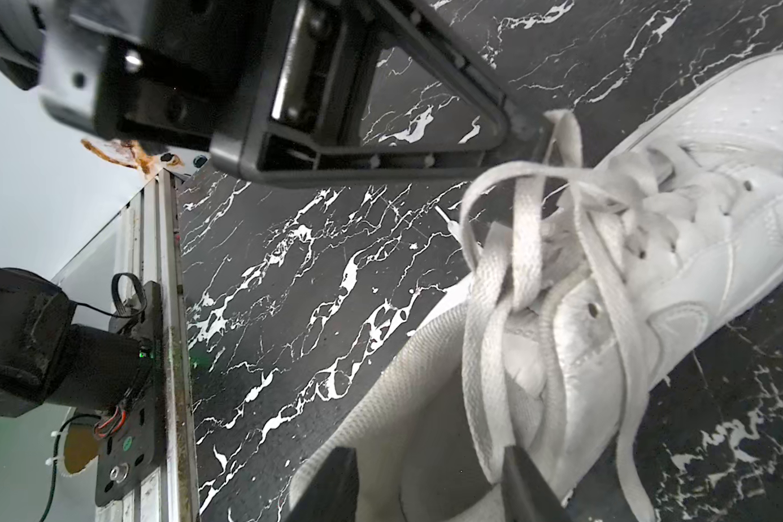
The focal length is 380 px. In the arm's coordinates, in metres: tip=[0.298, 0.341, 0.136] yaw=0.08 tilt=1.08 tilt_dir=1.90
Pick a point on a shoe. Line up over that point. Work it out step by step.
Shoe: at (679, 228)
Where the gripper would land: (470, 473)
Offset right in the picture ≈ 0.078 m
Offset up in the picture ≈ 0.066 m
Picture right, in the arm's axes = (cos(yaw), sin(yaw)) = (cos(0.08), sin(0.08)) = (0.997, 0.080)
Picture up, in the arm's axes = (-sin(yaw), cos(yaw)) = (-0.080, 0.997)
Move = offset right · picture right + offset up · picture up = 0.078 · (0.997, 0.080) + 0.066 · (-0.080, 0.997) = (0.072, 0.072) m
New position = tip + move = (0.298, 0.341) + (0.072, 0.072) = (0.370, 0.413) m
Distance to move = √(0.072² + 0.072²) = 0.102 m
Lined up to begin with (within 0.02 m)? 0.102 ≥ 0.02, so no
